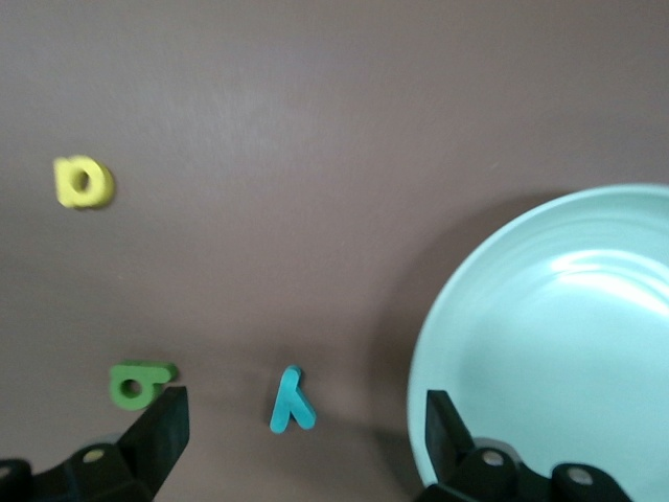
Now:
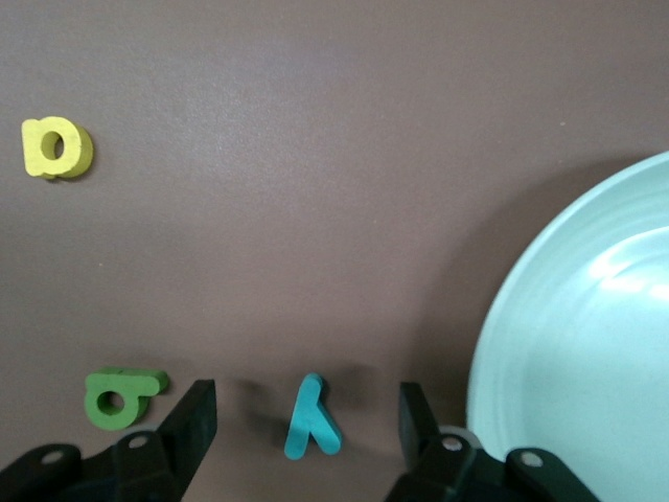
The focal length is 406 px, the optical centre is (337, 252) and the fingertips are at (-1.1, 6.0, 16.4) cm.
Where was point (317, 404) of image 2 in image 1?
[296, 389]
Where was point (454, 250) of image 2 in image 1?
[406, 266]
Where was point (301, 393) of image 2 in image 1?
[283, 381]
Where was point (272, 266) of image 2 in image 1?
[260, 278]
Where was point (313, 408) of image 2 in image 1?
[292, 392]
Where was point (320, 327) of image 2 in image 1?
[299, 327]
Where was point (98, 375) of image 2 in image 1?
[120, 367]
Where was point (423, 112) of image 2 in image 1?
[382, 155]
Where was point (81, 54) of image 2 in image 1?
[103, 105]
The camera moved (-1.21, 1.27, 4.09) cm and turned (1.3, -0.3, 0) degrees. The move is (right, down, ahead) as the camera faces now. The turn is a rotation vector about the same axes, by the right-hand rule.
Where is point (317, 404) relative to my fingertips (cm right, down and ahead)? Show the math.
In image 1: (296, 389)
Lens distortion: small
With the camera's turn undone = (296, 389) rotated by (-1.3, 0.3, 0) degrees = (298, 399)
Disparity in x = 298 - 317 = -19 px
Pixels from centre = 298 - 337 = -39 px
Depth = (focal length * move right - pixels from centre * move ahead) / disparity = (406 * (-1.21) - (-39) * 4.09) / (-19) = (-491.26 - (-159.51)) / (-19) = -331.75 / (-19) = 17.5 cm
Right of the camera = (x - centre x) * depth / focal length = (317 - 337) * 17.5 / 406 = -0.9 cm
Down from the camera = (y - centre y) * depth / focal length = (404 - 252) * 17.5 / 406 = 6.6 cm
From the fingertips = (right, down, depth) - fingertips = (-0.9, 6.6, 17.5) - (-1.1, 6.0, 16.4) = (0.2, 0.6, 1.1) cm
If I closed now, would that point be between the fingertips? maybe
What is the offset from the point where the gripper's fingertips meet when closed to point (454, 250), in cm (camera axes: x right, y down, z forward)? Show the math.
In image 1: (406, 266)
Lens distortion: small
With the camera's turn undone = (406, 266) rotated by (-1.3, 0.3, 0) degrees = (408, 275)
Disparity in x = 408 - 454 = -46 px
Pixels from centre = 408 - 337 = 71 px
Depth = (focal length * move right - pixels from centre * move ahead) / disparity = (406 * (-1.21) - 71 * 4.09) / (-46) = (-491.26 - 290.39) / (-46) = -781.65 / (-46) = 17.0 cm
Right of the camera = (x - centre x) * depth / focal length = (454 - 337) * 17.0 / 406 = 4.9 cm
Down from the camera = (y - centre y) * depth / focal length = (250 - 252) * 17.0 / 406 = -0.1 cm
From the fingertips = (right, down, depth) - fingertips = (4.9, -0.1, 17.0) - (-1.1, 6.0, 16.4) = (6.0, -6.1, 0.6) cm
If I closed now, would that point be between the fingertips? no
